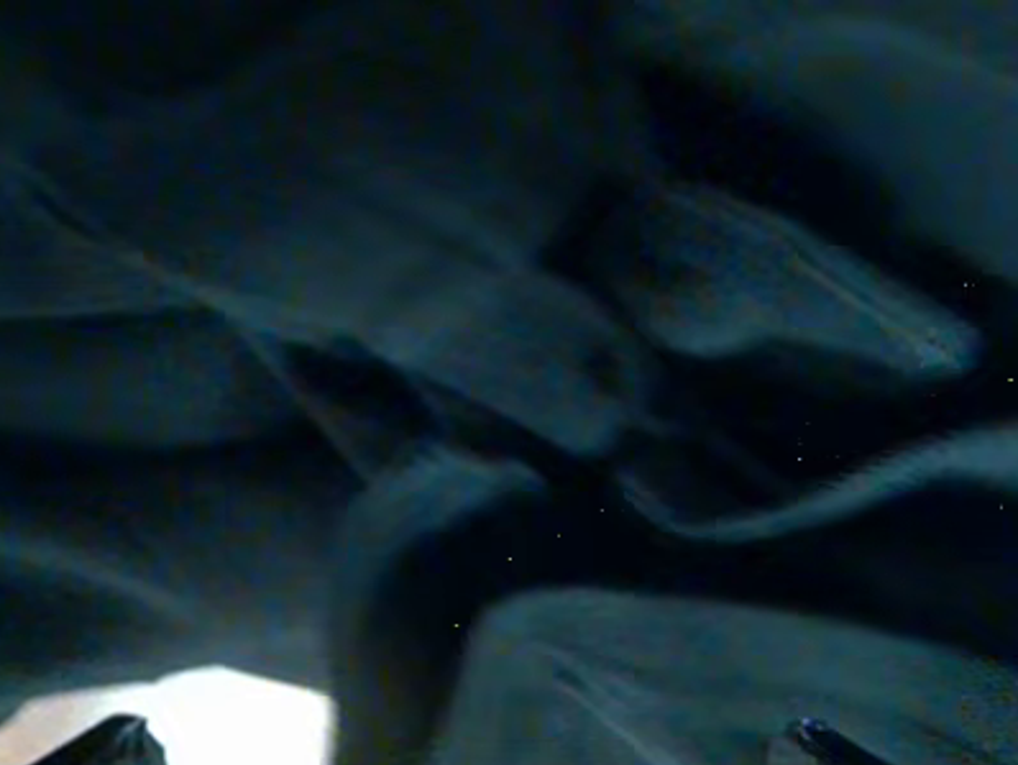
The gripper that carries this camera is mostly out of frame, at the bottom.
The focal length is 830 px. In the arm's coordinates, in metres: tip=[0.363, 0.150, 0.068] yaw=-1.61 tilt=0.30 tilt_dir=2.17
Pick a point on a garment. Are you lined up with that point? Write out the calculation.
Garment: at (604, 379)
Going straight down, the gripper lands at: (521, 563)
Offset right in the image ≈ 0.009 m
Offset up in the image ≈ 0.026 m
Image right, in the arm's axes = (cos(yaw), sin(yaw)) = (cos(-1.61), sin(-1.61)) = (-0.039, -0.999)
Image up, in the arm's axes = (-sin(yaw), cos(yaw)) = (0.999, -0.039)
Move = offset right * image right + offset up * image up = 0.009 * (-0.039, -0.999) + 0.026 * (0.999, -0.039) = (0.026, -0.010) m
Target = tip + move = (0.363, 0.150) + (0.026, -0.010) = (0.389, 0.140) m
Length of the move = sqrt(0.026^2 + (-0.010)^2) = 0.028 m
Lined up (within 0.02 m)? 0.028 >= 0.02, so no
